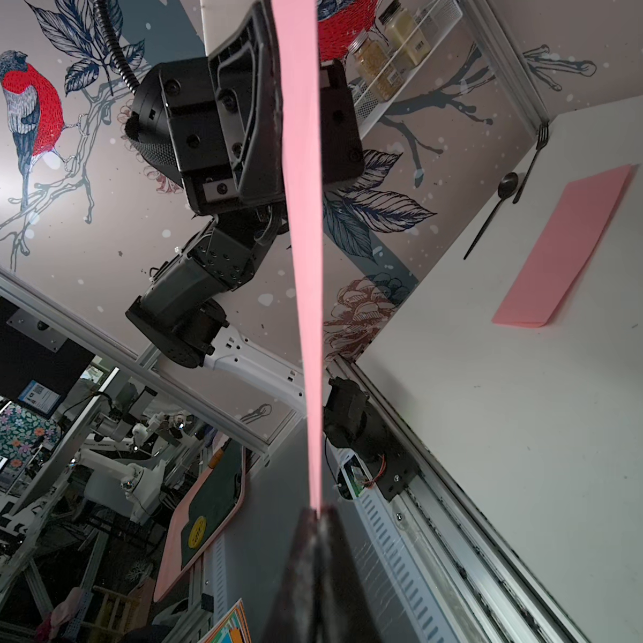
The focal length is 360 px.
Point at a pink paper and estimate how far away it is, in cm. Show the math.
Pixel: (589, 199)
Opposite edges: (519, 326), (605, 171)
Size in the image = √((605 - 519)² + (326 - 171)²) = 177 px
Physical size ≈ 30.5 cm
Distance = focal length × physical size / size in the image = 360 × 30.5 / 177 = 62.0 cm
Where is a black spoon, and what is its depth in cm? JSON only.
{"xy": [507, 186], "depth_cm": 78.2}
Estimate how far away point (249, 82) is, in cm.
16.7
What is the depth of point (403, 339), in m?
0.770
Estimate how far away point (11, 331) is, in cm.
80.7
